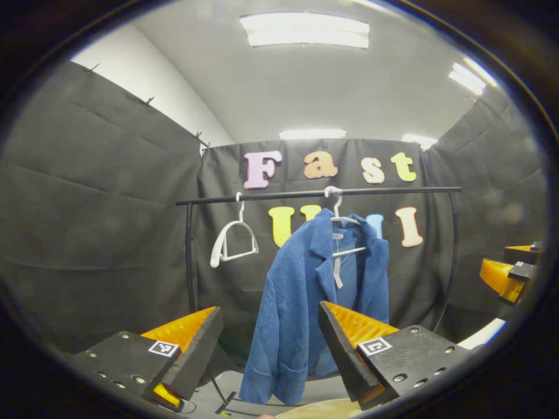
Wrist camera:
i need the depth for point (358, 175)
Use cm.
The camera is 120.3 centimetres from point (358, 175).

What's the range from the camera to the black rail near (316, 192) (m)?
Around 0.532 metres.

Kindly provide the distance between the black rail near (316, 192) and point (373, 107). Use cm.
Close to 267.0 centimetres.

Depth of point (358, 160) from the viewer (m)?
Close to 1.244 metres.

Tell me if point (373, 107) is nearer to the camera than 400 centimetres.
yes

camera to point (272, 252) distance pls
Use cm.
107.2 centimetres from the camera.

